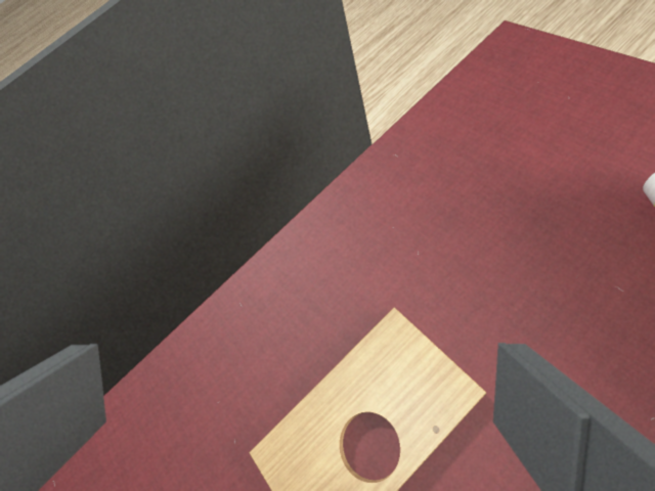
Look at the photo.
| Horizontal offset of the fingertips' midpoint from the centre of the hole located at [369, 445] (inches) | 1.1 |
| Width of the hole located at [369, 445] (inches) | 1.7 |
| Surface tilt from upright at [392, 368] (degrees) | 90 |
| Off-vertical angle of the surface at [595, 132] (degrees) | 90 |
